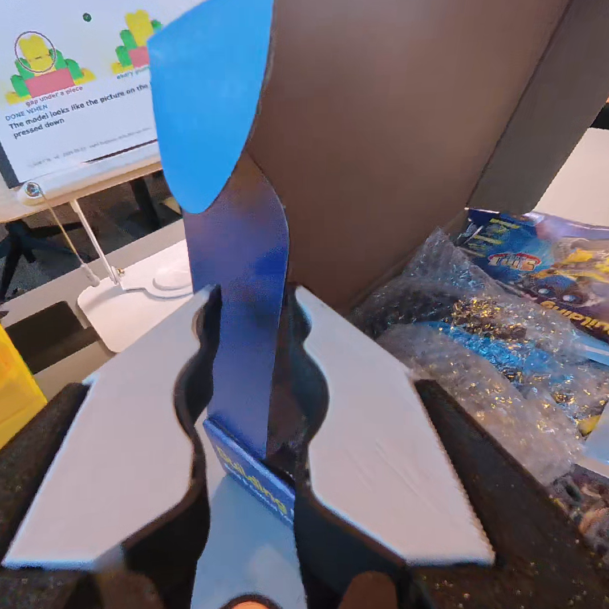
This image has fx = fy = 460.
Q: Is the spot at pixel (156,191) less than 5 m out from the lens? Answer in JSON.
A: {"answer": true}
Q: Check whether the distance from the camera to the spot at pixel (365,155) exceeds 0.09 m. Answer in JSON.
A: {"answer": true}
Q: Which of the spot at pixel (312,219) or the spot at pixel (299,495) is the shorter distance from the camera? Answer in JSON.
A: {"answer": "spot at pixel (299,495)"}
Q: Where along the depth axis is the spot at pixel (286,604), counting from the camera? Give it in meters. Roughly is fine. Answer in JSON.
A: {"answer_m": 0.25}
